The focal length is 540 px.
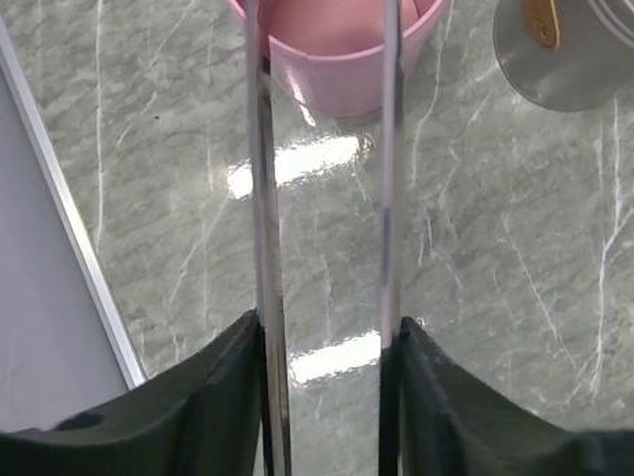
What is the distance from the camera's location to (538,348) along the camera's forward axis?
376mm

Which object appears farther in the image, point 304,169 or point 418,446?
point 304,169

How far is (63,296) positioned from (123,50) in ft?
0.57

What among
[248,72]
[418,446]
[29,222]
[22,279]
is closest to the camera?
[418,446]

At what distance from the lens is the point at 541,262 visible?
1.218 feet

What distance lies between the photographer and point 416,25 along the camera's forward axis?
0.20m

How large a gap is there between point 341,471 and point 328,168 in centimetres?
22.2

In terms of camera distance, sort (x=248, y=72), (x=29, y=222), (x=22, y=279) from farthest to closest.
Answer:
(x=29, y=222) → (x=22, y=279) → (x=248, y=72)

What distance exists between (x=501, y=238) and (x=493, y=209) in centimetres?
2.1

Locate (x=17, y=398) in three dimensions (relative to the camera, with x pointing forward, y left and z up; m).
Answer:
(0.311, 0.170, -0.091)

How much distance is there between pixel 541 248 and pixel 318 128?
0.581 ft

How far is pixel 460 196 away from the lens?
371 mm

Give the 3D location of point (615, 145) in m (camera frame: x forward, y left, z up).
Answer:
(0.362, -0.208, 0.065)

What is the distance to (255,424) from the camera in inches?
5.03

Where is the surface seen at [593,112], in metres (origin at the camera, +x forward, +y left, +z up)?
(0.361, -0.191, 0.087)

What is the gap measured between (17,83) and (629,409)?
19.48 inches

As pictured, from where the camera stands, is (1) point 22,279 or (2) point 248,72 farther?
(1) point 22,279

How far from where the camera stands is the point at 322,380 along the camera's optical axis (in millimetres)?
387

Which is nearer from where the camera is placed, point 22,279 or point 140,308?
point 22,279

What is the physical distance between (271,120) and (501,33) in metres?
0.16

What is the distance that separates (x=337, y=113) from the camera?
0.35 metres

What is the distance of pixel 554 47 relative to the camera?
27.8cm

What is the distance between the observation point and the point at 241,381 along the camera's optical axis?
0.11 meters
